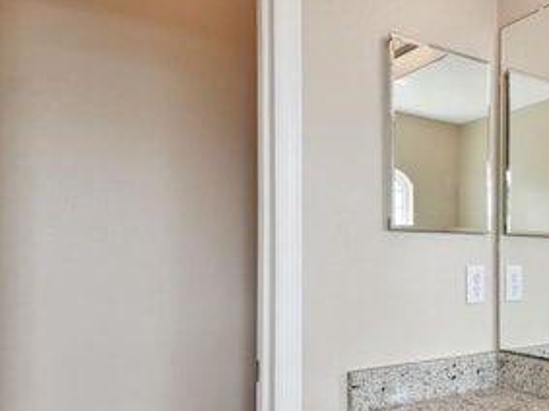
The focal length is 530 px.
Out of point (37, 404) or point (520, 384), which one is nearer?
point (520, 384)

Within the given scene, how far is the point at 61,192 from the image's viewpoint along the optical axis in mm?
2234

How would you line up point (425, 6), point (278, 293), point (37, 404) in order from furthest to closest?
1. point (37, 404)
2. point (425, 6)
3. point (278, 293)

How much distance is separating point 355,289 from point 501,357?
59cm

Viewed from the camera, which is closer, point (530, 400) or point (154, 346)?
point (530, 400)

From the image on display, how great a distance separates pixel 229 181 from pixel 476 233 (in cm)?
124

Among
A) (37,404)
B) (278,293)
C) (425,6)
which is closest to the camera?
(278,293)

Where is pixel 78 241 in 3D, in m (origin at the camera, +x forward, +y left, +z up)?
(2.24, 0.72, -0.16)

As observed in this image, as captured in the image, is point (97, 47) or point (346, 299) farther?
point (97, 47)

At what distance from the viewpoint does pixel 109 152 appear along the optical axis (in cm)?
232

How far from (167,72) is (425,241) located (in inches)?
55.6

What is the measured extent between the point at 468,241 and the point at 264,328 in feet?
2.35

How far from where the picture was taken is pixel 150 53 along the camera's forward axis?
95.5 inches

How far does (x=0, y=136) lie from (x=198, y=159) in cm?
70

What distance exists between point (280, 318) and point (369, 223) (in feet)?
1.22

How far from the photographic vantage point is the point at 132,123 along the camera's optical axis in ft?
7.76

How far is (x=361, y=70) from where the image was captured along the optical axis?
1516 millimetres

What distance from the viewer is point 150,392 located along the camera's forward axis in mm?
2275

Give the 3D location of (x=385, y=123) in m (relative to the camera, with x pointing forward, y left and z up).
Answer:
(1.52, -0.32, 0.23)

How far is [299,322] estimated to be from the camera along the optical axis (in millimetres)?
1359

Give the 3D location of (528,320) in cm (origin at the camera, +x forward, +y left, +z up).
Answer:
(157, -83, -37)

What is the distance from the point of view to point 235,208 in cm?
252

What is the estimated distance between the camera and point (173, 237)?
2.39 metres
